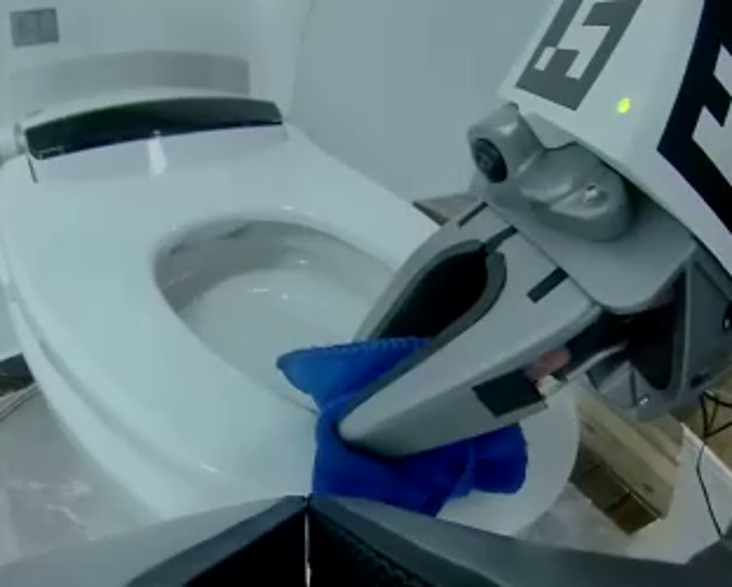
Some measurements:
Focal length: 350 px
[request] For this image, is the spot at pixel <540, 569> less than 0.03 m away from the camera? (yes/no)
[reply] no
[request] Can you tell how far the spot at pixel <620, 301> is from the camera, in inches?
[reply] 3.3 in or so.
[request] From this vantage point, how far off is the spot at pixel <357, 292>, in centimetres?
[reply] It's 41.4 cm away.
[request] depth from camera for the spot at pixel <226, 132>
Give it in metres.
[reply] I'd estimate 0.368 m.
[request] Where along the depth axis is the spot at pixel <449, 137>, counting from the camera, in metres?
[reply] It's 1.140 m away.
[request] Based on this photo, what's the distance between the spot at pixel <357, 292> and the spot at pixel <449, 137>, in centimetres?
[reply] 93.6 cm or so.
